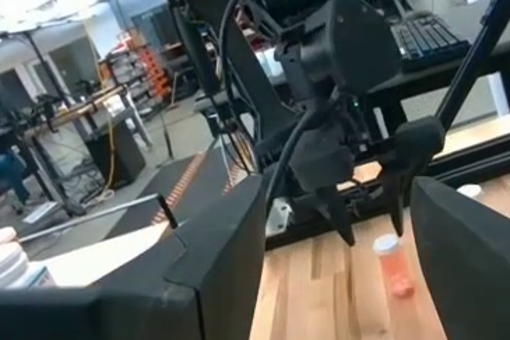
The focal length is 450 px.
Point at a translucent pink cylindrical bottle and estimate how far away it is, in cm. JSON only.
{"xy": [386, 245], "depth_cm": 45.1}
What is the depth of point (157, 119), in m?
4.997
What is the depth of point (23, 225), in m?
3.669
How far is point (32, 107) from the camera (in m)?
3.939
